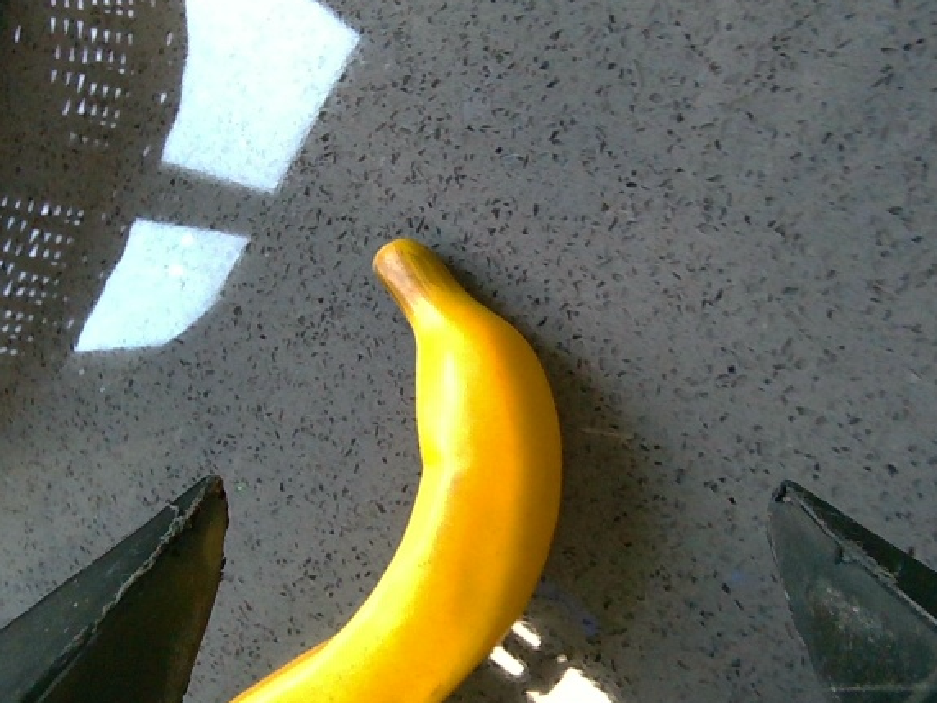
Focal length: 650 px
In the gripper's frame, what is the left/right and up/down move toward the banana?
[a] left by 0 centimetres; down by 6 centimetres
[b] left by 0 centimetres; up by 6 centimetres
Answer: [a]
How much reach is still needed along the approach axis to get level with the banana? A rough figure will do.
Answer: 3 centimetres
